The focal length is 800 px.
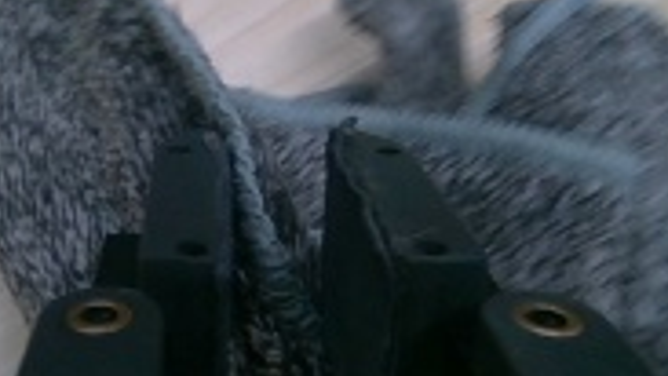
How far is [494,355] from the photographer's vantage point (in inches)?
2.84

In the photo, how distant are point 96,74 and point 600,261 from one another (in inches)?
4.29

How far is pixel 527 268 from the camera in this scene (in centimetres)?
17.2

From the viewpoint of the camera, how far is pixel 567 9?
211 millimetres

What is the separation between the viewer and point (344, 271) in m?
0.094

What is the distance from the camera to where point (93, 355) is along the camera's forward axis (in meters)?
0.065

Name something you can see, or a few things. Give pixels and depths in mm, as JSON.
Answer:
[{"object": "cloth", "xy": [71, 85], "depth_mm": 144}]

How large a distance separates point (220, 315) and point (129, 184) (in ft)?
0.203

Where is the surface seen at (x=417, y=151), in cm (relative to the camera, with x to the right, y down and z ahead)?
(1.7, -0.8, 17.6)

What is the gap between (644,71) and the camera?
21.0cm

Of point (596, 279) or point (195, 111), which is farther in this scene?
point (596, 279)

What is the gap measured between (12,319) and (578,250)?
0.396ft

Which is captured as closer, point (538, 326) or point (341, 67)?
point (538, 326)

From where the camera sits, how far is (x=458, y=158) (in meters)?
0.174

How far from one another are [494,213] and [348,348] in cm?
8.7

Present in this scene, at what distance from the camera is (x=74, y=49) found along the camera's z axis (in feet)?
0.483

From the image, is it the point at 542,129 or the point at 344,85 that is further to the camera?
the point at 344,85

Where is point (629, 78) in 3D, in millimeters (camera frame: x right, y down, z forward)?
(72, -27, 208)
